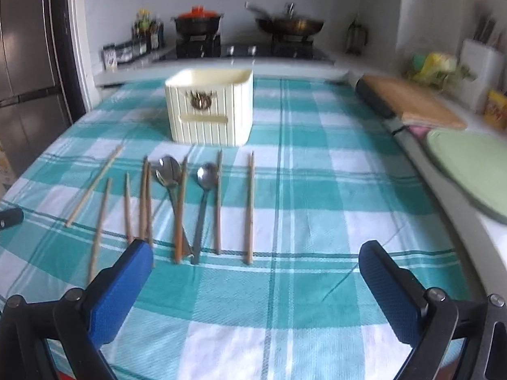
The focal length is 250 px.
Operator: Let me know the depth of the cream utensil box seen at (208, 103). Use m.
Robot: 0.443 m.
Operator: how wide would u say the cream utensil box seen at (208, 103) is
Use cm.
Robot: 16.7 cm.
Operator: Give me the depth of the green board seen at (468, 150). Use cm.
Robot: 36.1 cm.
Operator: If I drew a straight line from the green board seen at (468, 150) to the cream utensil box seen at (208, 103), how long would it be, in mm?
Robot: 522 mm.
